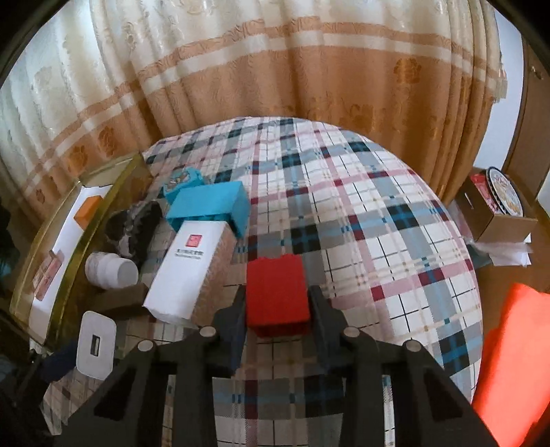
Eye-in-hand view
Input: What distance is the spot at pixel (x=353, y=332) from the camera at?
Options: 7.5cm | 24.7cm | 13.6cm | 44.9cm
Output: 7.5cm
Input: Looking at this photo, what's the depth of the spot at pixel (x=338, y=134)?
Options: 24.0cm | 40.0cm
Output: 24.0cm
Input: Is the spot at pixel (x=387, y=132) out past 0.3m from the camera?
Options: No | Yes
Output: Yes
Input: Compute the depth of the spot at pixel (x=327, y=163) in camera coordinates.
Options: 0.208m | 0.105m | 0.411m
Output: 0.208m
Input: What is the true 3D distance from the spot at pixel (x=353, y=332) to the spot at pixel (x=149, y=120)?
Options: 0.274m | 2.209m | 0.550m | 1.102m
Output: 0.550m
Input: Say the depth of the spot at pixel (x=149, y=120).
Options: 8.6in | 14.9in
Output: 14.9in
